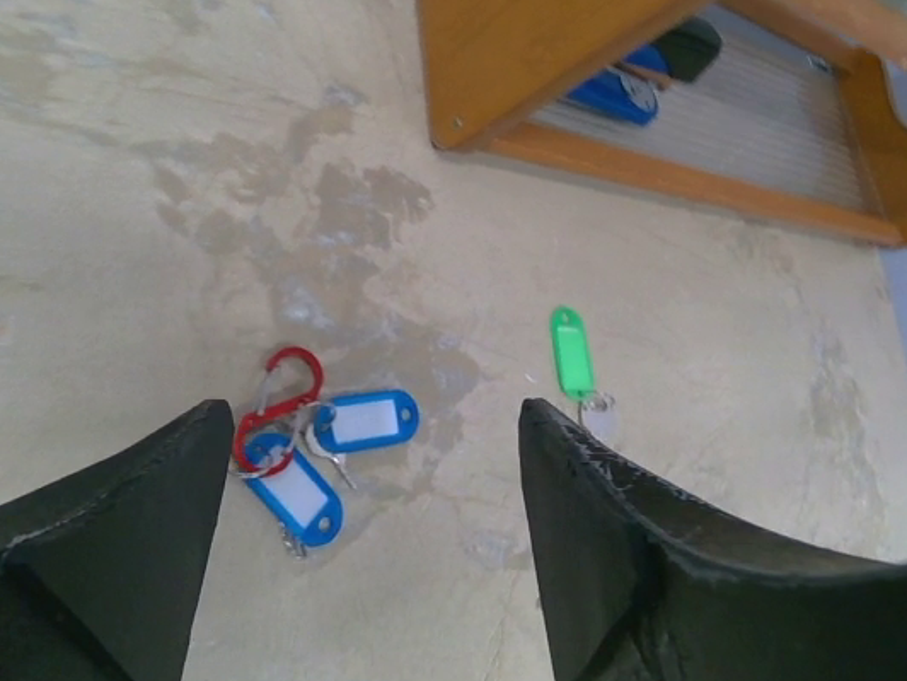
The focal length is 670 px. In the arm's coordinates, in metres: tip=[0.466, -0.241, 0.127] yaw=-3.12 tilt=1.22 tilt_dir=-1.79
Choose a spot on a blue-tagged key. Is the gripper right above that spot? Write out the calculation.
Blue-tagged key: at (355, 424)
Spot straight below the gripper: (219, 453)
Error right in the image ≈ 0.052 m
Error up in the image ≈ 0.014 m
Image right, in the arm's axes = (cos(yaw), sin(yaw)) = (cos(-3.12), sin(-3.12)) = (-1.000, -0.022)
Image up, in the arm's axes = (-sin(yaw), cos(yaw)) = (0.022, -1.000)
Move = error right · image right + error up · image up = 0.052 · (-1.000, -0.022) + 0.014 · (0.022, -1.000) = (-0.052, -0.015) m
Target = tip + move = (0.466, -0.241) + (-0.052, -0.015) = (0.414, -0.256) m
Length of the move = √((-0.052)² + (-0.015)²) = 0.054 m
Lined up (within 0.02 m)? 0.054 ≥ 0.02, so no
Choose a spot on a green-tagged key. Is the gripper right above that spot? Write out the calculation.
Green-tagged key: at (566, 326)
Spot straight below the gripper: (219, 453)
Error right in the image ≈ 0.175 m
Error up in the image ≈ 0.071 m
Image right, in the arm's axes = (cos(yaw), sin(yaw)) = (cos(-3.12), sin(-3.12)) = (-1.000, -0.022)
Image up, in the arm's axes = (-sin(yaw), cos(yaw)) = (0.022, -1.000)
Move = error right · image right + error up · image up = 0.175 · (-1.000, -0.022) + 0.071 · (0.022, -1.000) = (-0.173, -0.075) m
Target = tip + move = (0.466, -0.241) + (-0.173, -0.075) = (0.293, -0.316) m
Length of the move = √((-0.173)² + (-0.075)²) = 0.189 m
Lined up (within 0.02 m)? 0.189 ≥ 0.02, so no
